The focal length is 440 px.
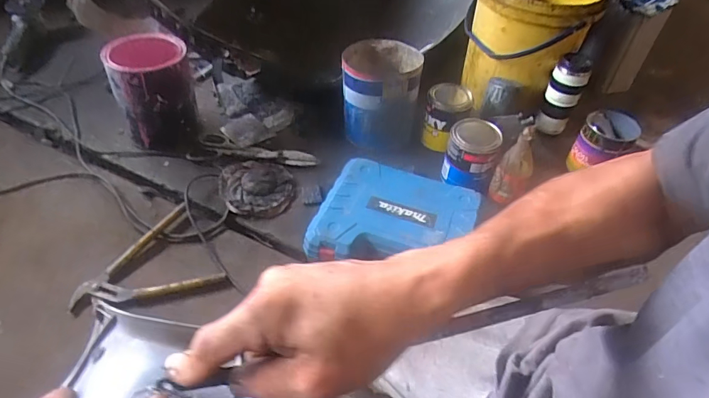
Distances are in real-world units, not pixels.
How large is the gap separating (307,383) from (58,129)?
3.434 ft

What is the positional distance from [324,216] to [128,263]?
35.1 centimetres

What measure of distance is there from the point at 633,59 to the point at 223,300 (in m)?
1.119

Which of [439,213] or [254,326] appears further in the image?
[439,213]

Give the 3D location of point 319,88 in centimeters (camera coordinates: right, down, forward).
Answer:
(-8.3, -26.5, 103.9)

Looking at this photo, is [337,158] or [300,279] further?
[337,158]

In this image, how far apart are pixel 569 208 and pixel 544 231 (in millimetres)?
28

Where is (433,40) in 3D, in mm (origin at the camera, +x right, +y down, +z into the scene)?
(216, -435, 1187)

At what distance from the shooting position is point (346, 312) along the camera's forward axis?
0.707 ft

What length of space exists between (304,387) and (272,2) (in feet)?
3.627

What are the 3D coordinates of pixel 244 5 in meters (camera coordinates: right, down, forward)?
(-0.287, -0.504, 1.121)

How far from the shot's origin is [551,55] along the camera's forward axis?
0.922 metres

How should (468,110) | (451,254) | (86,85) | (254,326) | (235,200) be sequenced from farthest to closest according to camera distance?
(86,85) → (468,110) → (235,200) → (451,254) → (254,326)

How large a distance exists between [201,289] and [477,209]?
0.492 meters

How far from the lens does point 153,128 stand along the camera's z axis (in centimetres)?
91.3

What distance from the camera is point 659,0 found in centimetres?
99.2

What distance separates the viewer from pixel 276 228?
83.1 centimetres

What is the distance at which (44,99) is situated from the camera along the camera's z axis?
106.6cm

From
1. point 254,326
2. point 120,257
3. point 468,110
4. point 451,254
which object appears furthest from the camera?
point 468,110

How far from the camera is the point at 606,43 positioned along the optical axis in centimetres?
103.9

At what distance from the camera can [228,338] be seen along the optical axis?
0.709ft

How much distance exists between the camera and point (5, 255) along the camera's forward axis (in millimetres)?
743

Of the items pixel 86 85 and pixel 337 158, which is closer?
pixel 337 158
